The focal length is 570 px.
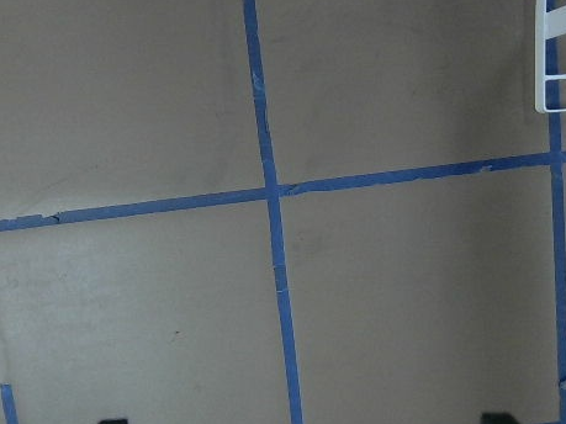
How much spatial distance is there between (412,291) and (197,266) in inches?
7.26

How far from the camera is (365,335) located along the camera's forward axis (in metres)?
0.495

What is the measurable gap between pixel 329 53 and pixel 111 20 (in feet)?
0.576

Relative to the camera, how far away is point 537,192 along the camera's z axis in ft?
1.598

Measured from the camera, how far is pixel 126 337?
483 millimetres

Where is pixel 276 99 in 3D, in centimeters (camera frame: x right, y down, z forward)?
(-0.5, -9.2, 46.4)

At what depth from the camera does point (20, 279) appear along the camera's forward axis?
472 millimetres

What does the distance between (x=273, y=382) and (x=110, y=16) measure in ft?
1.094

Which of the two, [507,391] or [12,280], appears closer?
[12,280]

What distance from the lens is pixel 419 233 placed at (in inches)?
19.13

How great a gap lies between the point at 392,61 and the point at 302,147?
0.328 ft

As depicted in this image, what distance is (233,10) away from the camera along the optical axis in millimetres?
453

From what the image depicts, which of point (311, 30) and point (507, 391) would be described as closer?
point (311, 30)

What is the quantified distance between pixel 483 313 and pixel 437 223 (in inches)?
3.57

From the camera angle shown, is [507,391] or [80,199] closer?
[80,199]

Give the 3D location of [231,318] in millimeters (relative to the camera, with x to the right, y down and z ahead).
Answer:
(-44, 92, 487)

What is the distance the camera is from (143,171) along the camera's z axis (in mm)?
466

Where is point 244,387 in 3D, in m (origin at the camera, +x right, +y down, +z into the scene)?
(-0.033, 0.154, 0.495)

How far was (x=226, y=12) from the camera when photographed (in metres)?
0.453

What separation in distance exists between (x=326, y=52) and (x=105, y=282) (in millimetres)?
264

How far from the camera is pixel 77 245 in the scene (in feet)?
1.544
